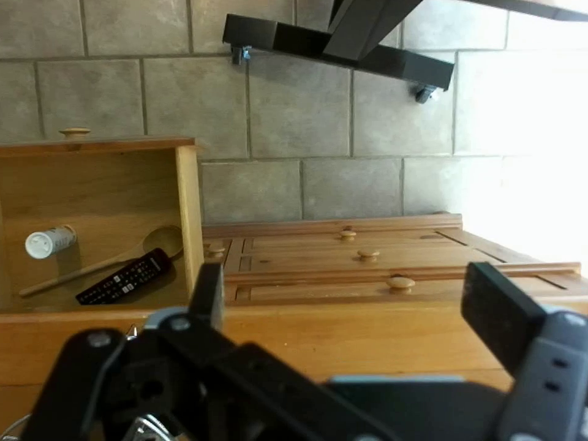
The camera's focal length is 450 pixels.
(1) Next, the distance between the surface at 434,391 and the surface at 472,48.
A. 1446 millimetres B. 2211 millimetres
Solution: A
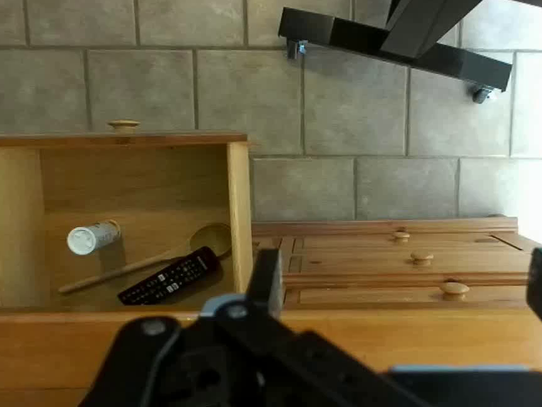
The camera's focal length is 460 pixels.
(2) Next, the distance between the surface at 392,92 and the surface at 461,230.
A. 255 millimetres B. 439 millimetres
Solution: B
